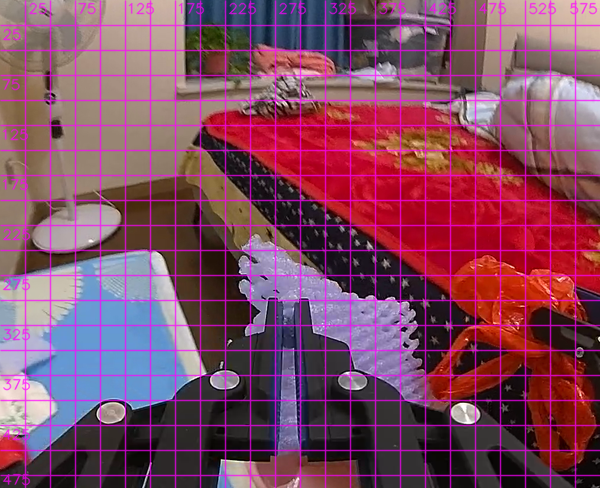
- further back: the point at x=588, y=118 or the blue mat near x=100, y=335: the point at x=588, y=118
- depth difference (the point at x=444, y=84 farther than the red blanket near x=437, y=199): 170 centimeters
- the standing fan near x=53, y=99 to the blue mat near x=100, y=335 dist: 105 centimeters
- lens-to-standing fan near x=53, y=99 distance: 101 centimeters
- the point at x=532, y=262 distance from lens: 40 centimeters
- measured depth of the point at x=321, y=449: 7 centimeters
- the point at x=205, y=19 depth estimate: 186 centimeters
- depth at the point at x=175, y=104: 149 centimeters
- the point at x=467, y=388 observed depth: 15 centimeters
